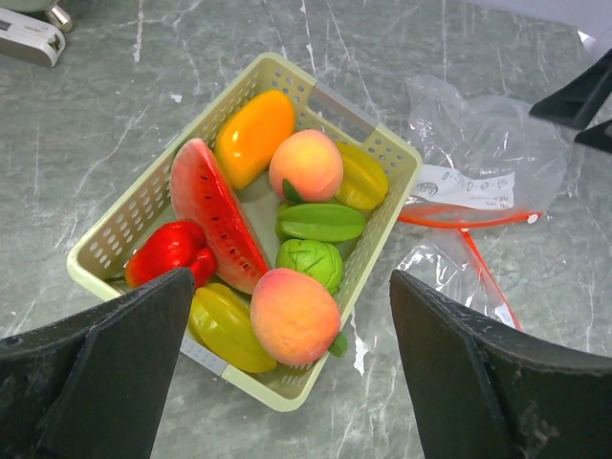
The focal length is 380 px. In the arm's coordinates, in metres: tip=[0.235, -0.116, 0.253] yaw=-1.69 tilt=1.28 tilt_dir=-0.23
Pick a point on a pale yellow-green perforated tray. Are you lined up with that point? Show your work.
Pale yellow-green perforated tray: at (98, 257)
Where the gripper would land, going straight down: (237, 334)
Gap right in the picture ≈ -0.119 m
Gap up in the picture ≈ 0.056 m
Picture right, in the arm's axes = (cos(yaw), sin(yaw)) = (cos(-1.69), sin(-1.69)) = (-0.119, -0.993)
Picture up, in the arm's axes = (-sin(yaw), cos(yaw)) = (0.993, -0.119)
Move = gap right · picture right + gap up · picture up = -0.119 · (-0.119, -0.993) + 0.056 · (0.993, -0.119) = (0.070, 0.112) m
Target = tip + move = (0.235, -0.116) + (0.070, 0.112) = (0.305, -0.004) m
Length of the move = √(0.070² + 0.112²) = 0.132 m
Lined up (within 0.02 m)? 0.132 ≥ 0.02, so no
